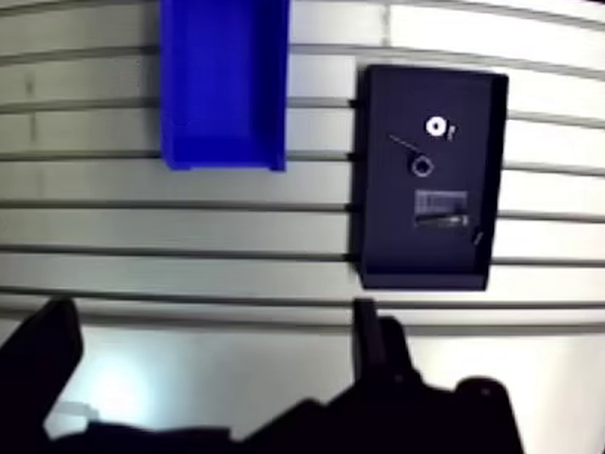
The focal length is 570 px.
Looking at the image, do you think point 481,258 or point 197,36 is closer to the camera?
point 197,36

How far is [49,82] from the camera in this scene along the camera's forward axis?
1.654 ft

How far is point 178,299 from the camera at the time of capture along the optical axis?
57.3 centimetres

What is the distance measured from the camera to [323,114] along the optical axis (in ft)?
1.685

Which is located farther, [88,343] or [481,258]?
[88,343]

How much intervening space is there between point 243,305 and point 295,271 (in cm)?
6.5

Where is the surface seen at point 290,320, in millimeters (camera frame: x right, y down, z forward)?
(-12, 95, 576)

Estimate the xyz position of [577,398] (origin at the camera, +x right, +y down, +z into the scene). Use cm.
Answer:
(32.7, 20.2, 59.5)

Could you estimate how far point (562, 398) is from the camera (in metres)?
0.594

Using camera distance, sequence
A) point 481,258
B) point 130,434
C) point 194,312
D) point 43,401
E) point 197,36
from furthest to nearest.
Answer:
1. point 194,312
2. point 481,258
3. point 197,36
4. point 43,401
5. point 130,434

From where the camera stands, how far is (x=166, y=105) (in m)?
0.442

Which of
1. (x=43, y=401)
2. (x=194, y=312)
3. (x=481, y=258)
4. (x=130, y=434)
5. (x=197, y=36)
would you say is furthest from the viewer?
(x=194, y=312)

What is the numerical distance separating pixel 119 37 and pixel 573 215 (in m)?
0.487

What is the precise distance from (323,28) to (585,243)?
0.346 metres

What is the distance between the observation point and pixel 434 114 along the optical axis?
507 mm

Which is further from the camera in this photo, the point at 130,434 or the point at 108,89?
the point at 108,89

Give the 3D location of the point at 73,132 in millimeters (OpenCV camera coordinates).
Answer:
(-224, -94, 519)

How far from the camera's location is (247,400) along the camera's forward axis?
592mm

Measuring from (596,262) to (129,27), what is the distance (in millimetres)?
539

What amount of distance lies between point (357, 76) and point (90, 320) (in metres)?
0.370

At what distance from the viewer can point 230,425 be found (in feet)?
1.986

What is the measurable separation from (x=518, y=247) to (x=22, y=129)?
518 millimetres

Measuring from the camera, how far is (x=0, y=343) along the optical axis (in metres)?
0.576
